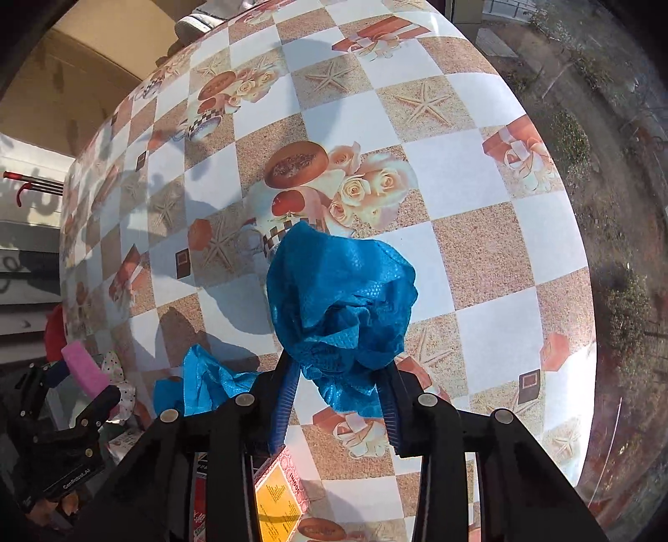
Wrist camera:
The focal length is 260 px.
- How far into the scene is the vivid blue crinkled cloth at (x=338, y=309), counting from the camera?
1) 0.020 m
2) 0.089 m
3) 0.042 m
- 2)
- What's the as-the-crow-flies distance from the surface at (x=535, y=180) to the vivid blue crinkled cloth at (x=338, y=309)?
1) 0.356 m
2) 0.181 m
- 2)
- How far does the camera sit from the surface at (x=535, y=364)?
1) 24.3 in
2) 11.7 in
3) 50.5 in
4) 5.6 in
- 4)
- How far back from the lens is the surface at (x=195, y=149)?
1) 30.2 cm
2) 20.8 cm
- 2)
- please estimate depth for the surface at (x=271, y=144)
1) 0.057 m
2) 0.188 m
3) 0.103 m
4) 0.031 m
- 2)
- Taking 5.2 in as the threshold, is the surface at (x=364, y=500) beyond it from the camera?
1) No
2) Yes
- 2)
